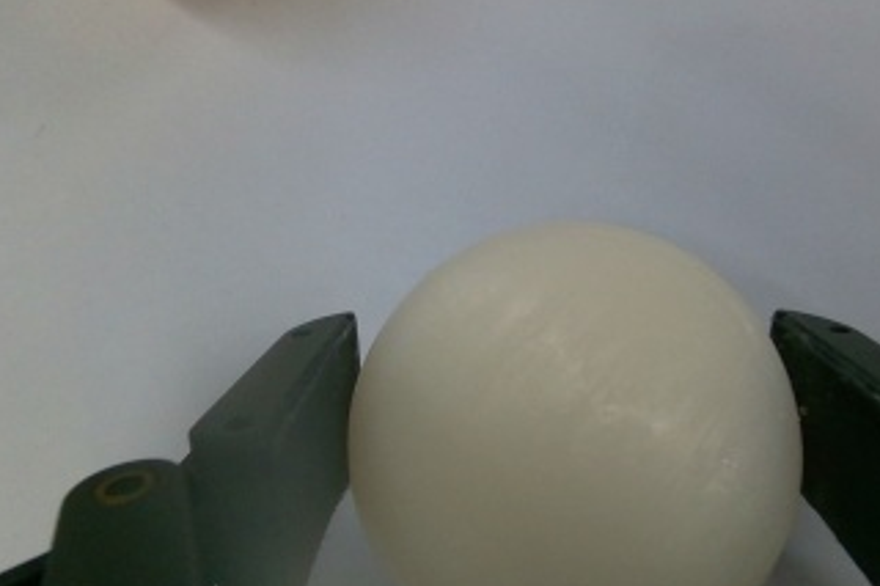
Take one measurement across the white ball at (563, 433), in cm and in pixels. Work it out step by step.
Physical size ≈ 5.7 cm
Endpoints: (350, 433), (798, 433)
Apparent size = 798 - 350 = 448 px
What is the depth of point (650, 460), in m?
0.07
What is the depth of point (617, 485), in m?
0.07
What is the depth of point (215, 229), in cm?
14.0
